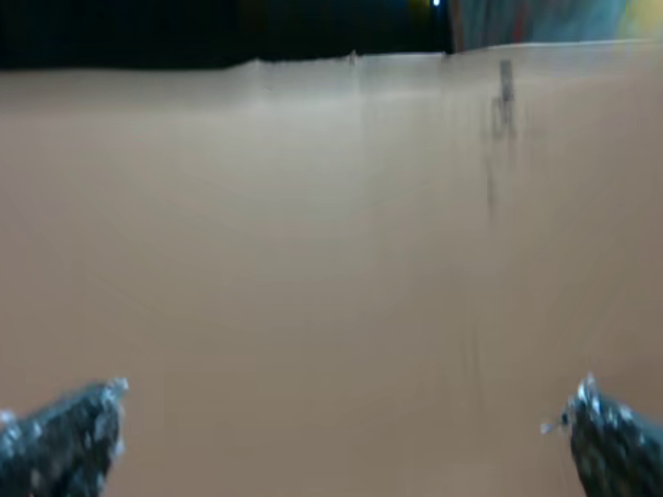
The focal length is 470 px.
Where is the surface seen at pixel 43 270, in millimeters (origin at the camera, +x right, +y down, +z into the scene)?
(-411, 31, 683)

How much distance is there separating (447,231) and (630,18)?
58.4cm

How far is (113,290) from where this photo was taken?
0.69 meters

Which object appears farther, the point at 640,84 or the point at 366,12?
the point at 366,12

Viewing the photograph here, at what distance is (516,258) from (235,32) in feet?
2.07

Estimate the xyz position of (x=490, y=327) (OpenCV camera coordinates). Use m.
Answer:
(0.254, 0.126, 0.737)

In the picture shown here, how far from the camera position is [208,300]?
70.0 centimetres

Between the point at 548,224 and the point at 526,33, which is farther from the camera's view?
the point at 526,33

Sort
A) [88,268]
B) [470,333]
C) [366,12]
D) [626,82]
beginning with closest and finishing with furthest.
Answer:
[88,268] < [470,333] < [626,82] < [366,12]

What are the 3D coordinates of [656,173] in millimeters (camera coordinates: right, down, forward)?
(562, -130, 780)

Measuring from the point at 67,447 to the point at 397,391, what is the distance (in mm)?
679

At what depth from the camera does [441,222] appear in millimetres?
742

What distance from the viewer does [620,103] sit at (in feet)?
2.56

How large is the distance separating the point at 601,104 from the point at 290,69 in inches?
20.89

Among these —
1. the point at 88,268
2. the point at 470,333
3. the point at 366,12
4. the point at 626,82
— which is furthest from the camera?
the point at 366,12

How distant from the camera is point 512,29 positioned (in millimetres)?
947

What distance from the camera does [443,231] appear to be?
741 millimetres

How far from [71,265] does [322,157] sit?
1.311 feet

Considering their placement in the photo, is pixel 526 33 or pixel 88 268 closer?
pixel 88 268

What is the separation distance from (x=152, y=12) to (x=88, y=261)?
1.463 feet

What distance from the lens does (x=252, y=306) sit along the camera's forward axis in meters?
0.71

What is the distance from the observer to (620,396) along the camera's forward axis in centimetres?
74.9

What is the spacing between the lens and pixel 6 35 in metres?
0.77
